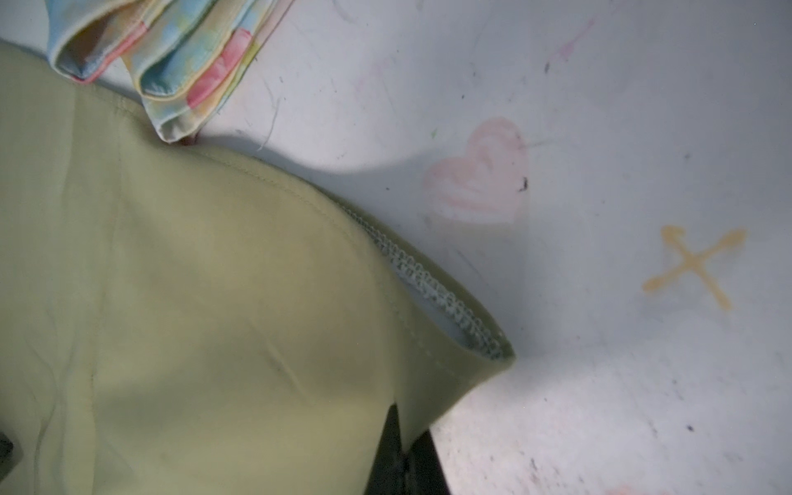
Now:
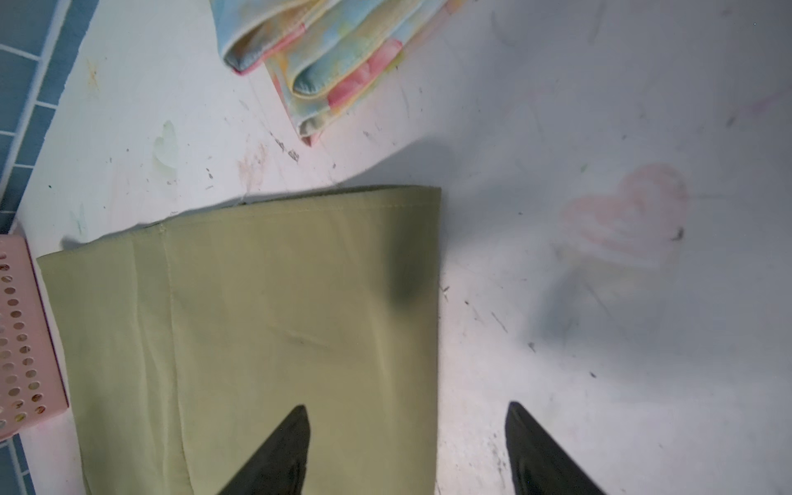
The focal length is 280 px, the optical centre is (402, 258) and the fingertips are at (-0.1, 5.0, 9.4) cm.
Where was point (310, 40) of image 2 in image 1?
[152, 38]
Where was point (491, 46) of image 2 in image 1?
[336, 25]
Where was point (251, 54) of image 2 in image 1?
[94, 59]
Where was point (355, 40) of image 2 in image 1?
[203, 34]
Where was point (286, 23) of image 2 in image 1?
[125, 23]
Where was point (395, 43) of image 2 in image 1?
[244, 34]
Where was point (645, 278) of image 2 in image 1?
[503, 233]
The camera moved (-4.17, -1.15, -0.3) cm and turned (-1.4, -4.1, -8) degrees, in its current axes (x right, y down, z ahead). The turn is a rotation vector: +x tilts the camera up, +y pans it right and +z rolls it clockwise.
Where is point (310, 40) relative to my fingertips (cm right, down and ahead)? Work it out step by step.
Match in image 1: (152, 38)
Lens distortion: small
Corrected for the turn = (152, 38) rotated by (1.4, 4.1, 8) degrees = (213, 9)
Parallax in x = 213 - 310 = -97 px
Pixels from centre = 213 - 402 = -189 px
Depth = (focal length · move right - pixels from centre · move ahead) / parallax = (280 · (-4.17) - (-189) · (-0.3)) / (-97) = (-1167.6 - 56.7) / (-97) = -1224.3 / (-97) = 12.6 cm
Right of the camera ≈ -4.2 cm
Down from the camera ≈ -9.2 cm
Offset = (right, down, depth) - fingertips = (-4.2, -9.2, 12.6) - (-0.1, 5.0, 9.4) = (-4.1, -14.2, 3.2) cm
Would the fingertips close on that exact spot? no
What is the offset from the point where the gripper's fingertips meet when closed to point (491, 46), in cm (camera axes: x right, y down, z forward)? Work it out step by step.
Match in image 1: (336, 25)
Lens distortion: small
Corrected for the turn = (336, 25) rotated by (1.4, 4.1, 8) degrees = (389, 10)
Parallax in x = 389 - 491 = -102 px
Pixels from centre = 389 - 402 = -13 px
Depth = (focal length · move right - pixels from centre · move ahead) / parallax = (280 · (-4.17) - (-13) · (-0.3)) / (-102) = (-1167.6 - 3.9) / (-102) = -1171.5 / (-102) = 11.5 cm
Right of the camera ≈ 3.6 cm
Down from the camera ≈ -8.2 cm
Offset = (right, down, depth) - fingertips = (3.6, -8.2, 11.5) - (-0.1, 5.0, 9.4) = (3.7, -13.2, 2.1) cm
Would the fingertips close on that exact spot? no
